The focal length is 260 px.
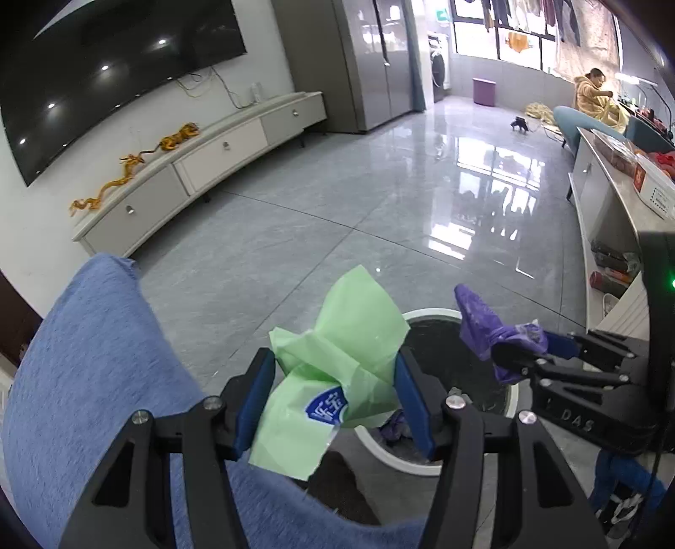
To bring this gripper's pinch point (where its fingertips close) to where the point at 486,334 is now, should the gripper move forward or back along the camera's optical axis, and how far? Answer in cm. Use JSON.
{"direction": "forward", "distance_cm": 4.1}

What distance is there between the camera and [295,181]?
4.327 ft

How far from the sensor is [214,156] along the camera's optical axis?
1.20 m

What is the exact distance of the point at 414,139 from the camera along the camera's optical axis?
4.944ft

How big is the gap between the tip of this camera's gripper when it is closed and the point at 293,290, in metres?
0.69

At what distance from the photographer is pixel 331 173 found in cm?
130.9

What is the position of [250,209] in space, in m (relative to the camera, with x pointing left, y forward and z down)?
(0.418, 1.211, -0.374)

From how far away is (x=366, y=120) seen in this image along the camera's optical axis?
1551 mm

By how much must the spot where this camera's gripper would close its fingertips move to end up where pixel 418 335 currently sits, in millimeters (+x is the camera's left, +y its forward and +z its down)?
(-141, 279, 50)

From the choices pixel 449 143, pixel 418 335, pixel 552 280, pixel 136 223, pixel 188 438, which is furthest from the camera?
pixel 449 143

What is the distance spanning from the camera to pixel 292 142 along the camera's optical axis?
1806 millimetres

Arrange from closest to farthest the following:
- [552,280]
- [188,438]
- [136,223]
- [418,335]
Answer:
1. [188,438]
2. [418,335]
3. [552,280]
4. [136,223]

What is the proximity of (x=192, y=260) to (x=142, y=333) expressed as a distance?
0.97 metres

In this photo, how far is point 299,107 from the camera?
4.795 feet

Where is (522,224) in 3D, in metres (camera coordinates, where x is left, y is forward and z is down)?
(-0.769, 0.833, -0.244)

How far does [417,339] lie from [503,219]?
2.609 feet

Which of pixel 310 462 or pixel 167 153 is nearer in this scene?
pixel 310 462

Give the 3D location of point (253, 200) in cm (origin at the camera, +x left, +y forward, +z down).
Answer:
(42.2, 126.6, -43.9)

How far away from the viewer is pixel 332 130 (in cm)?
176.1

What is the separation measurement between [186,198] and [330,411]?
1433mm

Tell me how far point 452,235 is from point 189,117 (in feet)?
5.23

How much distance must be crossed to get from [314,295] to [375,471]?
0.52 m

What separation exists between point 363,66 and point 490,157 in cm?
102.1

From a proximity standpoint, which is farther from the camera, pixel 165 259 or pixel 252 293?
pixel 165 259

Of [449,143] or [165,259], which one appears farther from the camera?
[449,143]

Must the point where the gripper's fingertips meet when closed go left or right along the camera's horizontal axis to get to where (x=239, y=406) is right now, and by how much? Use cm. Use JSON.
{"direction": "left", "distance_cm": 3.0}

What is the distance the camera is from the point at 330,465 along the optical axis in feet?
1.21
